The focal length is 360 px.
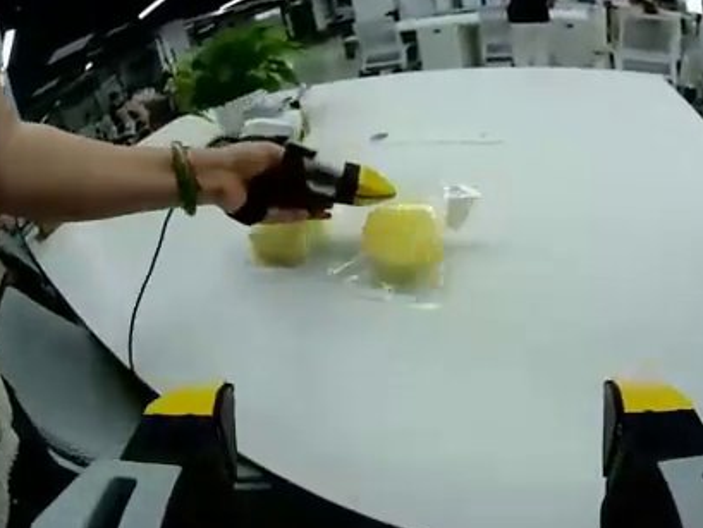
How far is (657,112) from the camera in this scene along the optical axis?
506mm

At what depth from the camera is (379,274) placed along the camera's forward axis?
399 millimetres

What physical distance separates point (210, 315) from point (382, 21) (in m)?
3.552

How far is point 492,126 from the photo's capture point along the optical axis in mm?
616

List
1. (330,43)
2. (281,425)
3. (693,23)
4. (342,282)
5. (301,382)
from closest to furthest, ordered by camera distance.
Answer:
(281,425) < (301,382) < (342,282) < (693,23) < (330,43)

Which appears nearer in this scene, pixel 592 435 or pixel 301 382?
pixel 592 435

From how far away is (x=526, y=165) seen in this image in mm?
482

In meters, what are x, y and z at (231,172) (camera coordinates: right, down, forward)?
(-0.121, -0.086, 0.337)

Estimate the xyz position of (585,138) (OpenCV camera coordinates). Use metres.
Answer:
(0.393, -0.212, 0.499)

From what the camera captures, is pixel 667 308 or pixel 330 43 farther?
pixel 330 43

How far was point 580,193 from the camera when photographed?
396mm

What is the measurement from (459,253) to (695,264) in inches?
10.58

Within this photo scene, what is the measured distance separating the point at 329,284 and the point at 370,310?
69 millimetres

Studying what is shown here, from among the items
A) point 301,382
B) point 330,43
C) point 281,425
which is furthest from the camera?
point 330,43

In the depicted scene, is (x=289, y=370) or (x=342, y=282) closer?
(x=289, y=370)

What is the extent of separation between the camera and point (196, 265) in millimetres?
528

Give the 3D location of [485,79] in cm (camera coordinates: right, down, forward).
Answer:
(36.6, -52.2, 88.3)

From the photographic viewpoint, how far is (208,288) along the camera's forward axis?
1.550 ft

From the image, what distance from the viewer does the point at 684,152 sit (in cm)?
38.6

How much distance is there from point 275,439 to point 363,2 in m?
5.563

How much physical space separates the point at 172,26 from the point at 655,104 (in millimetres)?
6145

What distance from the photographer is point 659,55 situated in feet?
5.048

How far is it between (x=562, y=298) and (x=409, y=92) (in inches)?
32.30
